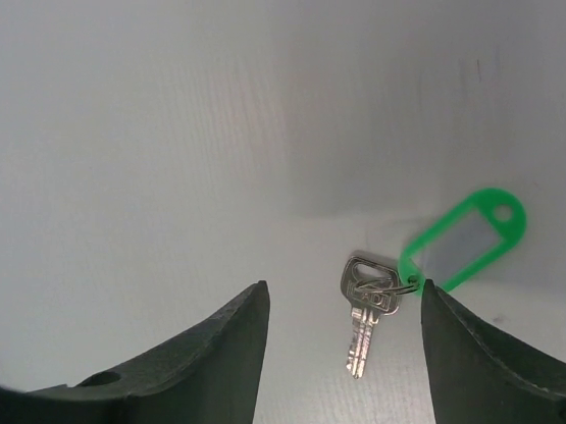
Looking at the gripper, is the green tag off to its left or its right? right
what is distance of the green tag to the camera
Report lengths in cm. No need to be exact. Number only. 15
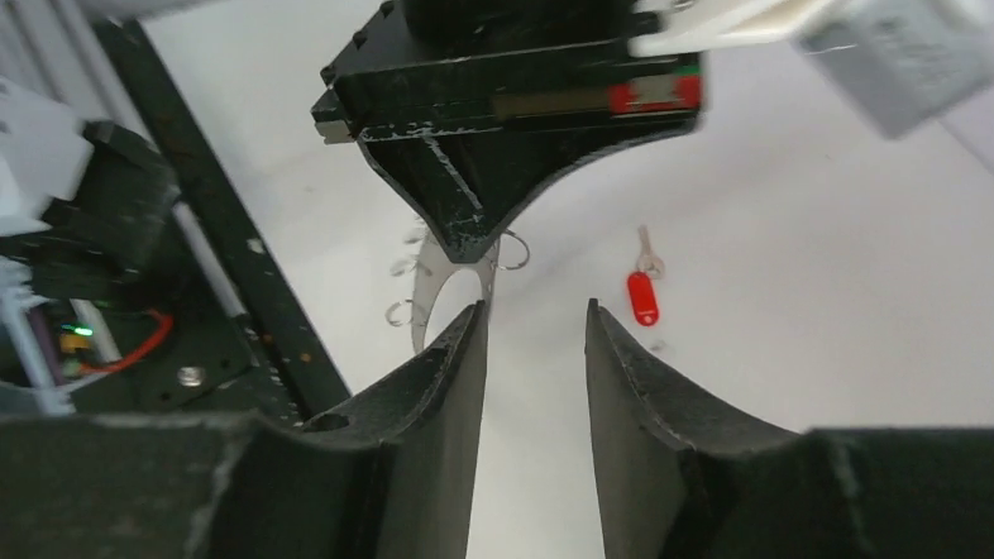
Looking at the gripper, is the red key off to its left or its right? right
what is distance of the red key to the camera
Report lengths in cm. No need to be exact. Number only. 47
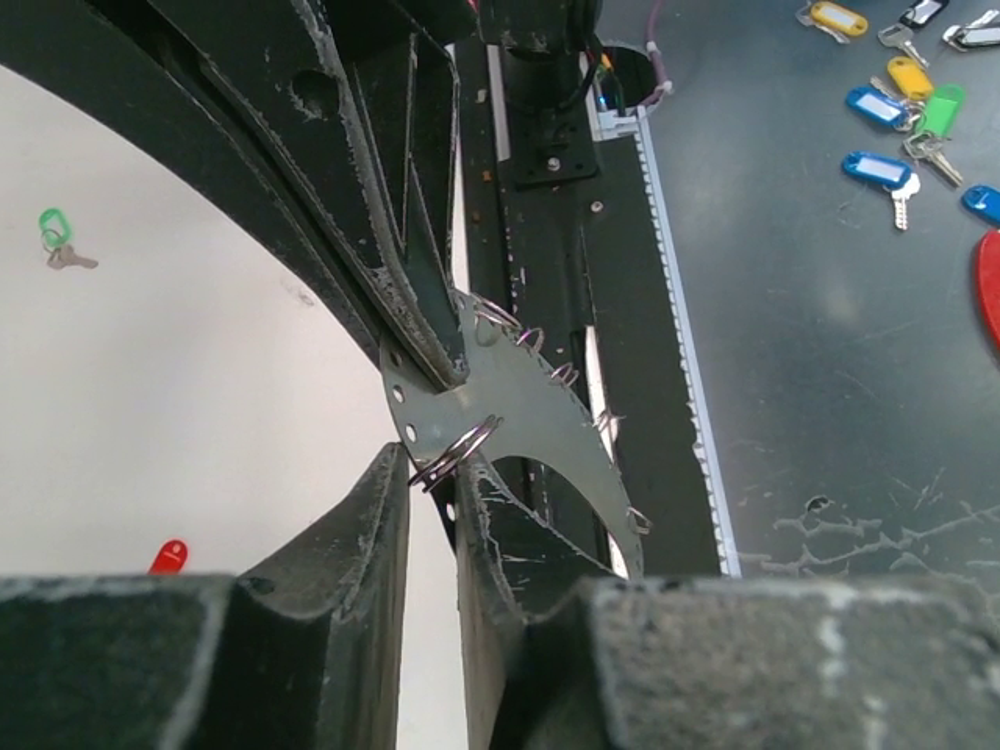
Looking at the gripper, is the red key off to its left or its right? left
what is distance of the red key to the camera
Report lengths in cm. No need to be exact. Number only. 50
